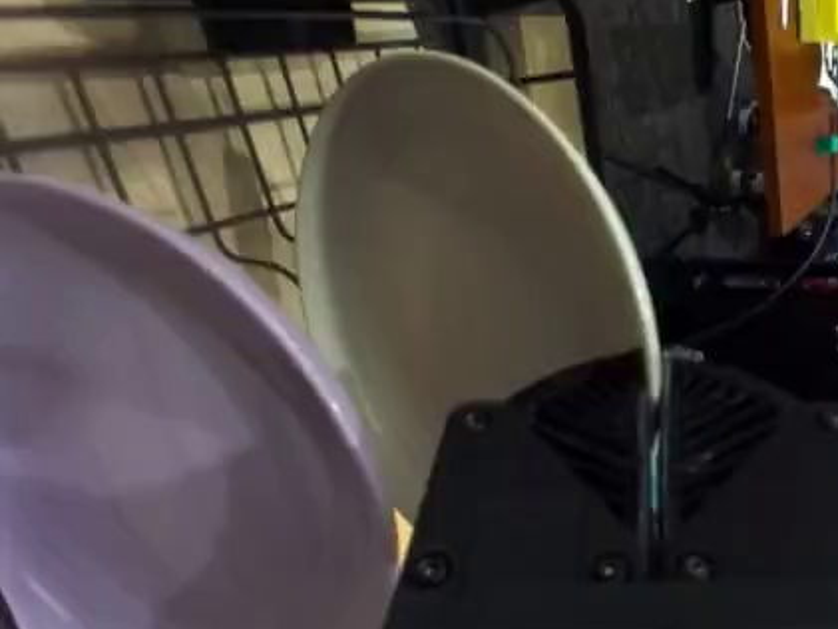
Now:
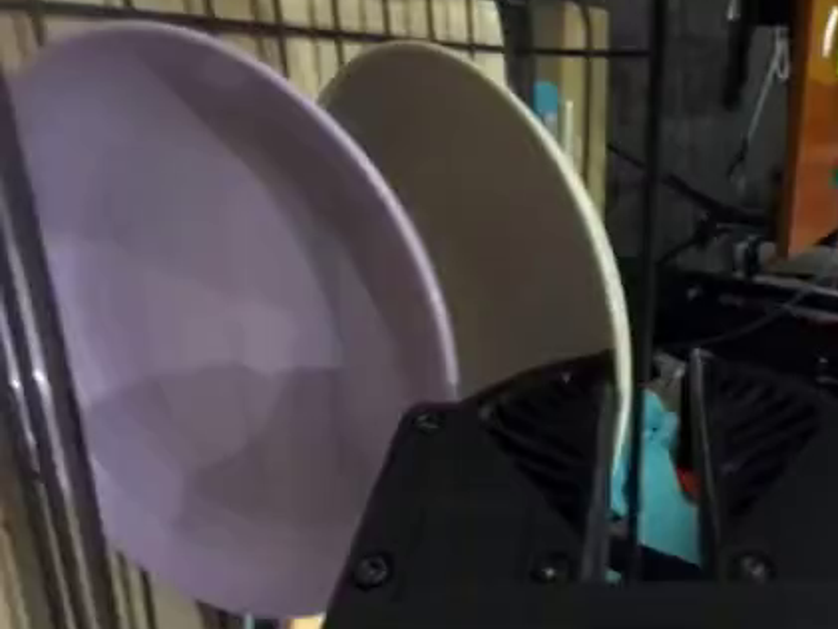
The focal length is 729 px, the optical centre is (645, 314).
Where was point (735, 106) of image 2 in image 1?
[709, 88]
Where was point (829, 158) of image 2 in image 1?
[807, 126]
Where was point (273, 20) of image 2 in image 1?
[179, 116]
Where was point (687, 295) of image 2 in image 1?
[694, 284]
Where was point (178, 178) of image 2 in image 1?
[77, 313]
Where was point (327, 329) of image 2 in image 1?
[258, 442]
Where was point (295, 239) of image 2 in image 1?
[207, 357]
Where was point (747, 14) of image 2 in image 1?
out of view
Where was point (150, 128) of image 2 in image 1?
[37, 268]
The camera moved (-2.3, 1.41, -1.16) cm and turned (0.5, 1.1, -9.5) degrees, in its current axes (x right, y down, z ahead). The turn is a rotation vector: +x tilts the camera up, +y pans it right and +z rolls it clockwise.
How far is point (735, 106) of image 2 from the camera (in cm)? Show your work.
Same point in image 1: (709, 88)
Lens distortion: small
Corrected for the turn = (709, 88) rotated by (-0.5, -1.1, 9.5) degrees = (731, 108)
Parallax in x = 731 - 735 = -4 px, too small to triangulate
Depth by eye ≈ 432.6 cm
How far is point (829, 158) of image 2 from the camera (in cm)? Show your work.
Same point in image 1: (807, 126)
Lens distortion: small
Corrected for the turn = (807, 126) rotated by (-0.5, -1.1, 9.5) degrees = (820, 162)
Parallax in x = 820 - 829 = -9 px, too small to triangulate
Depth by eye ≈ 174.2 cm
